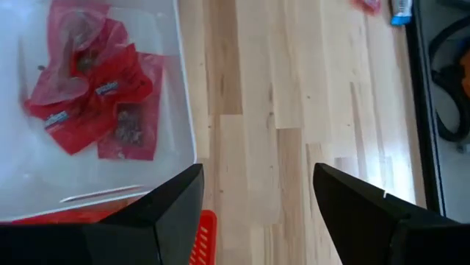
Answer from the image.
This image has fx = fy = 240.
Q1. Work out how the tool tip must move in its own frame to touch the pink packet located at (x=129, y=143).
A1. Left: 0.119m, down: 0.037m, forward: 0.119m.

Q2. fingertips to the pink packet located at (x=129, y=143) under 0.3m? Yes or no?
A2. Yes.

